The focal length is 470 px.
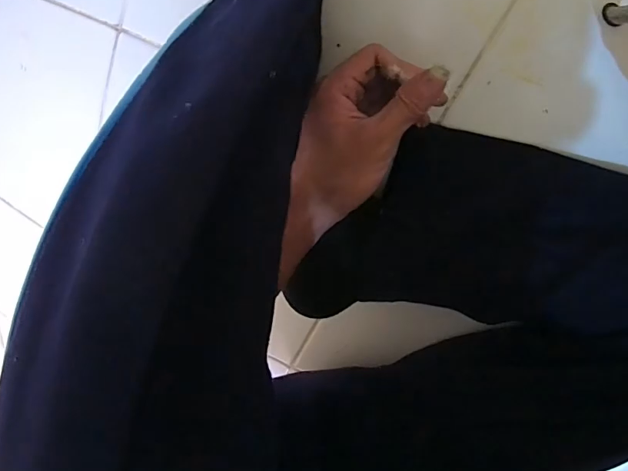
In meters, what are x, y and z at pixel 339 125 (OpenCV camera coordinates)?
(0.015, -0.066, 0.278)

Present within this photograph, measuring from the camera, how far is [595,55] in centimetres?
27.9

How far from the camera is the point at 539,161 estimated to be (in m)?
0.329

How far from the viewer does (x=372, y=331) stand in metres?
0.490

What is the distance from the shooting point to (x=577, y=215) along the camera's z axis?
1.037 ft

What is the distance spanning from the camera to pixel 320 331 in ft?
1.679

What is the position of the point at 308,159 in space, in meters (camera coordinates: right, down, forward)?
(-0.004, -0.048, 0.293)

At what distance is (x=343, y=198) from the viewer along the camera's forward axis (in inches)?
11.48

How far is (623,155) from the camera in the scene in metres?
0.307

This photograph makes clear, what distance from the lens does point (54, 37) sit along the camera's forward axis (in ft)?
1.320

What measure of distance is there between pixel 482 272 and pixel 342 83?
7.09 inches

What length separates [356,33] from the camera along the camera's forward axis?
331 mm

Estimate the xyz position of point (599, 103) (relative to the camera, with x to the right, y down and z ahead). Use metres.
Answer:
(0.209, -0.103, 0.296)
